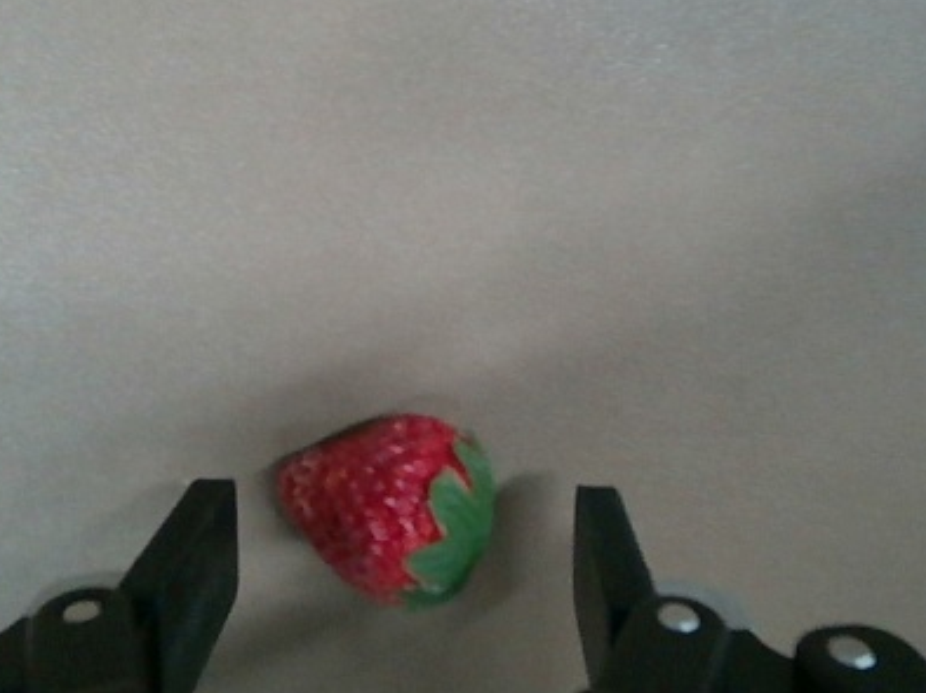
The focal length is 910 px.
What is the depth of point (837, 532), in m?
0.176
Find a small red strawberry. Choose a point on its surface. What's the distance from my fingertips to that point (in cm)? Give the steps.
Where the fingertips would meet: at (403, 561), depth ~ 16.4 cm
Small red strawberry: at (388, 499), depth ~ 14.6 cm
Ahead = object depth - fingertip depth = 14.6 - 16.4 = -1.8 cm
Right of the fingertips ~ -0.1 cm
Down from the fingertips ~ -1.7 cm
Distance = sqrt(ahead**2 + right**2 + down**2) = sqrt((-1.8)**2 + (-0.1)**2 + (-1.7)**2) = 2.5 cm
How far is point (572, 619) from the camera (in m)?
0.172
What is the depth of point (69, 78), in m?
0.157
